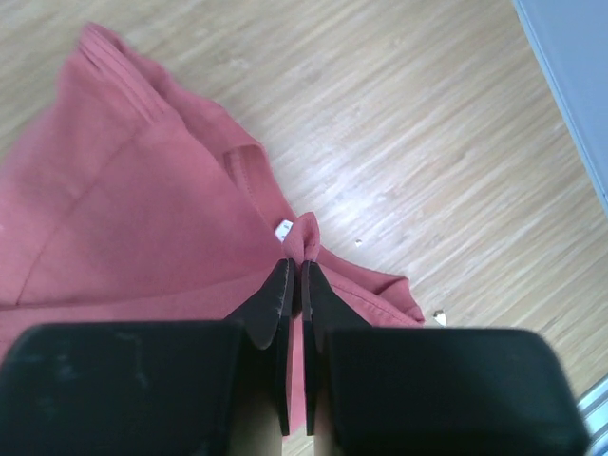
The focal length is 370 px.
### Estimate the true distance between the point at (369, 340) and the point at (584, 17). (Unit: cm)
31.9 cm

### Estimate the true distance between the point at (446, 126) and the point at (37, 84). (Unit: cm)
25.3 cm

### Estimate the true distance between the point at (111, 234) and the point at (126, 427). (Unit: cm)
21.4 cm

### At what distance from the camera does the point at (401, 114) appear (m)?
0.249 m

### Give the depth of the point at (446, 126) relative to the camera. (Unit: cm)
25.8 cm

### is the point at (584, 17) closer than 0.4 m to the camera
yes

